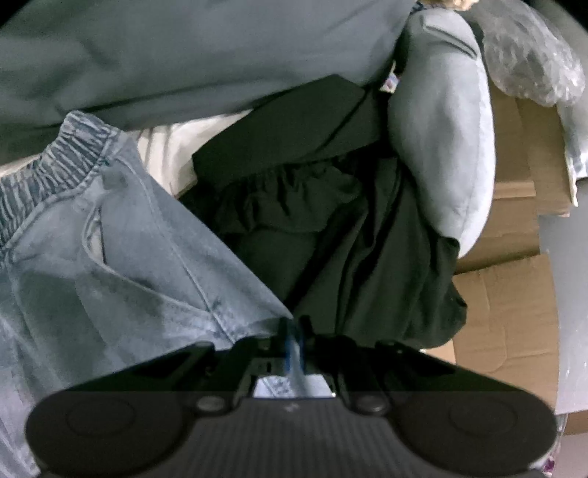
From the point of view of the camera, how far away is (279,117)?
18.8cm

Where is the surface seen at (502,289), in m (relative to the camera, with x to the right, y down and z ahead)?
(0.328, 0.063, 0.336)

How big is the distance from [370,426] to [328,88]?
218 millimetres

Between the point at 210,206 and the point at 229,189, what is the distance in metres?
0.018

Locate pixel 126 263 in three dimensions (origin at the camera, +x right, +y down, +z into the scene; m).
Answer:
(-0.099, 0.008, 0.139)

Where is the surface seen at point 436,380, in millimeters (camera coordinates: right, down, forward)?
(42, 39, 67)

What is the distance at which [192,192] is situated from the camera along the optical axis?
0.623 ft

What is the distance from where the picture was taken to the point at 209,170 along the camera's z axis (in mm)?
184

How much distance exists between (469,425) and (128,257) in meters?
0.172

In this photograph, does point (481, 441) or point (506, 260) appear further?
point (506, 260)

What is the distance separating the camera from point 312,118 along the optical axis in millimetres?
189

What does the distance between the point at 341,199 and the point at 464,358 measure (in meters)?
0.384

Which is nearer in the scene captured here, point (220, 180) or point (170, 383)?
point (170, 383)

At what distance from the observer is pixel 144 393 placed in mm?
60

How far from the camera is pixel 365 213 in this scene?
196mm

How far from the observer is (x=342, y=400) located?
0.203ft

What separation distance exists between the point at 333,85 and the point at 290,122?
0.050m

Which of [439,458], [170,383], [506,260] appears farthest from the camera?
[506,260]

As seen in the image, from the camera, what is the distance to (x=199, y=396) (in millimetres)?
62

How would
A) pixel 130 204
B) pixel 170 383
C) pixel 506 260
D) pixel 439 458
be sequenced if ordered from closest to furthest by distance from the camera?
pixel 439 458 → pixel 170 383 → pixel 130 204 → pixel 506 260

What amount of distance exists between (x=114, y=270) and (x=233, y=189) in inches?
3.90

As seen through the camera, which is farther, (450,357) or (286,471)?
(450,357)

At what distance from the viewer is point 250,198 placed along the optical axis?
185 mm
